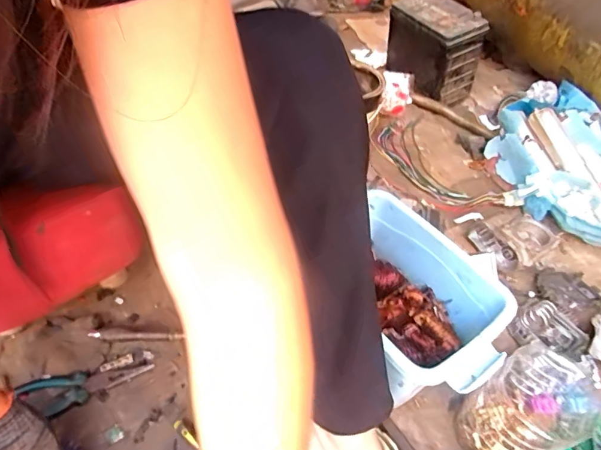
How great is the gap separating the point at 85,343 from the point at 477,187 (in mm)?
845

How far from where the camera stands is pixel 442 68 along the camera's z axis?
41.98 inches

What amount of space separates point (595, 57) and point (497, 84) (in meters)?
0.350

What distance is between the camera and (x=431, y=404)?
60.9 cm

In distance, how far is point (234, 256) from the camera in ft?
0.732

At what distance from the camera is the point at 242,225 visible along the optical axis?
0.225m

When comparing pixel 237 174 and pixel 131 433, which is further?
pixel 131 433

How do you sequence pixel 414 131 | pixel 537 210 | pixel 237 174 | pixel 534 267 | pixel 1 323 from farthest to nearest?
pixel 414 131, pixel 537 210, pixel 534 267, pixel 1 323, pixel 237 174

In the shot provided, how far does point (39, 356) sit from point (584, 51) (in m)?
1.194

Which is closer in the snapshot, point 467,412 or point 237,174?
point 237,174

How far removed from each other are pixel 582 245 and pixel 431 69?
0.554 m

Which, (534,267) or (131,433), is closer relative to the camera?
(131,433)

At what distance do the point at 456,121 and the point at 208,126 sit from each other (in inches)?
40.13

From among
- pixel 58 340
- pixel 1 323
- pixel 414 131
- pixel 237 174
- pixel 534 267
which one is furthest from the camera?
pixel 414 131

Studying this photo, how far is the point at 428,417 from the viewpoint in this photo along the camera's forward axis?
0.599m

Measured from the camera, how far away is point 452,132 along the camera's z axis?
1083 millimetres

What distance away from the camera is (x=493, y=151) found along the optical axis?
3.126 feet

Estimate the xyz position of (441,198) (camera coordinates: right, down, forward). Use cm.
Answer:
(30.0, -5.8, 92.9)

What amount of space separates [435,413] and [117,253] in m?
0.501

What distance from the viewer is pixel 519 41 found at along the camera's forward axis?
1.129 metres

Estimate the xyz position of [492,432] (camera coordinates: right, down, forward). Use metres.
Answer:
(0.237, 0.258, 0.544)

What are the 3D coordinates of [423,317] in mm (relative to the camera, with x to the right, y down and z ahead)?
(175, 133, 623)

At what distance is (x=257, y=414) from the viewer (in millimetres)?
236
